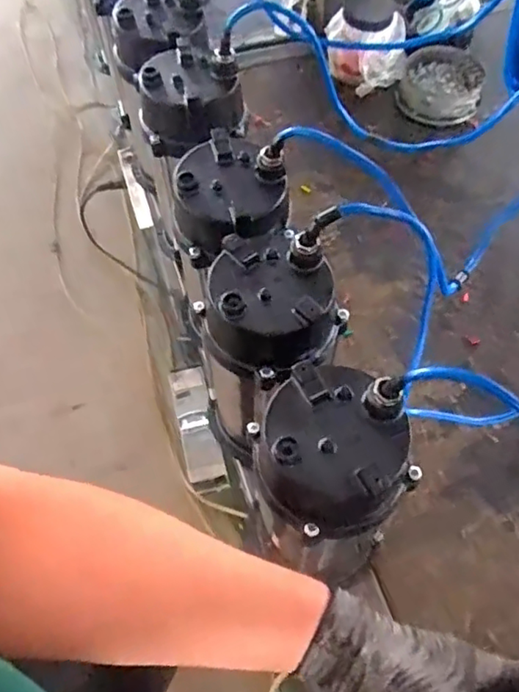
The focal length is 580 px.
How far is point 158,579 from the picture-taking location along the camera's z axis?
1.122 ft

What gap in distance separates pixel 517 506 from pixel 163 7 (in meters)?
0.729

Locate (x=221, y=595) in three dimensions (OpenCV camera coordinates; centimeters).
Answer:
(-2.3, 15.2, 35.6)

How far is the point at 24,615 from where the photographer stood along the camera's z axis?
0.313 meters

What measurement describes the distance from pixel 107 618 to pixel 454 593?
0.406 m

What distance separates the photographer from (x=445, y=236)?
2.810 ft

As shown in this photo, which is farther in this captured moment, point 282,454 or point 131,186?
point 131,186

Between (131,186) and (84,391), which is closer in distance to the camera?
(131,186)

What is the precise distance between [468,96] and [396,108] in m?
0.122

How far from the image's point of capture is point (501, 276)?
2.585 feet

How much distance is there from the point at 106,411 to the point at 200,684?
1.043 metres

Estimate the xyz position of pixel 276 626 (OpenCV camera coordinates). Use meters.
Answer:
(0.011, 0.173, 0.360)

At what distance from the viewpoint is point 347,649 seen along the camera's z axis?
36.2 cm

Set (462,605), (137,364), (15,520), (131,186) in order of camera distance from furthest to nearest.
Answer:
(137,364), (131,186), (462,605), (15,520)

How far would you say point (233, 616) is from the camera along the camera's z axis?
1.170 ft

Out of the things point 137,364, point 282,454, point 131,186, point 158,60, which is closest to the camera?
point 282,454

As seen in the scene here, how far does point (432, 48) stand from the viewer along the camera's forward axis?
101.7 cm

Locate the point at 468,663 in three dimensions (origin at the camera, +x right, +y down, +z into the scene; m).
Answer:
(0.135, 0.204, 0.371)

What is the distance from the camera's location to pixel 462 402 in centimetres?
72.6

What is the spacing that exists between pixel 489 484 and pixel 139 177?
66.4 cm

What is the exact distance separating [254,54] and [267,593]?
1037mm

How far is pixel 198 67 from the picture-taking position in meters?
0.682

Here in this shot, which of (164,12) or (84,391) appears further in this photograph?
(84,391)
